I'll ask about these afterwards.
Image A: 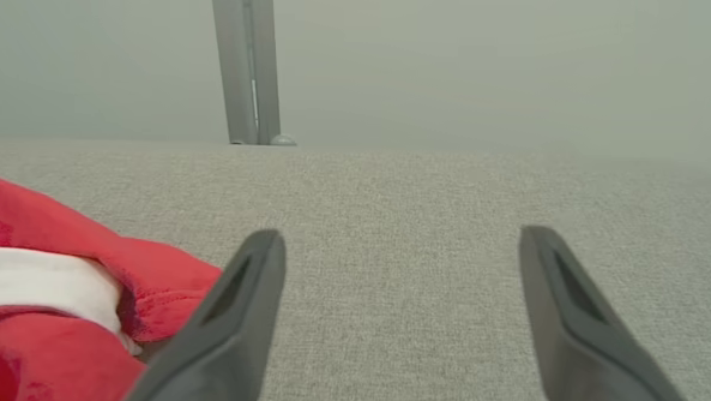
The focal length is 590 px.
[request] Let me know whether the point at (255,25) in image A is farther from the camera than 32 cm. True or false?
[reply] true
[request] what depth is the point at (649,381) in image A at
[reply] approx. 7.4 cm
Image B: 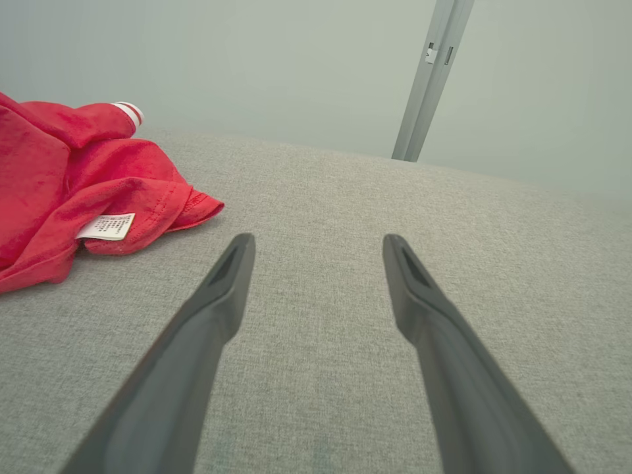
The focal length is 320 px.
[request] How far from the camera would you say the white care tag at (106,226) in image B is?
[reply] approx. 20.8 cm
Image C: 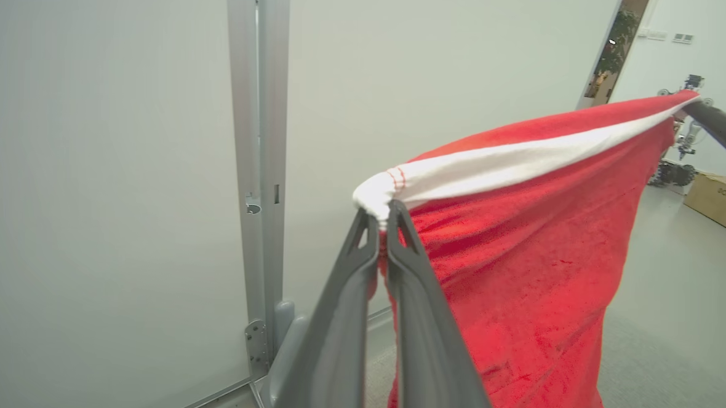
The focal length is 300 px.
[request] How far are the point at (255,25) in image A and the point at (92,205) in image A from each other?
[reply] approx. 37.7 cm
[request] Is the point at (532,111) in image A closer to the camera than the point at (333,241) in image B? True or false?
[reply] false
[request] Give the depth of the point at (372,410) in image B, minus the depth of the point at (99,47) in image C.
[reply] -7.7 cm
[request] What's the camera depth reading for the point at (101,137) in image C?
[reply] approx. 28.0 cm
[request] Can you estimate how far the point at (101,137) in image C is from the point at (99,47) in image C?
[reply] approx. 8.1 cm
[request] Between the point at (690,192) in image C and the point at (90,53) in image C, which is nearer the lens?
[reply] the point at (90,53) in image C
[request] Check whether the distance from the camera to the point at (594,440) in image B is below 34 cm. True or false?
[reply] true
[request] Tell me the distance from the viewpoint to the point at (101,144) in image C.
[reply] approx. 28.3 cm
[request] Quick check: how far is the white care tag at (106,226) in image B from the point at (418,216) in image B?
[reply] approx. 26.0 cm
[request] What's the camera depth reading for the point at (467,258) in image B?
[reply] approx. 27.1 cm
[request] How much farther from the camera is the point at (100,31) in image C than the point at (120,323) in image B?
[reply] 5.9 cm
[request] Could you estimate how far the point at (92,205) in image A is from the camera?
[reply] approx. 38.1 cm
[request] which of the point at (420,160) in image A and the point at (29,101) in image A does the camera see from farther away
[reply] the point at (29,101) in image A
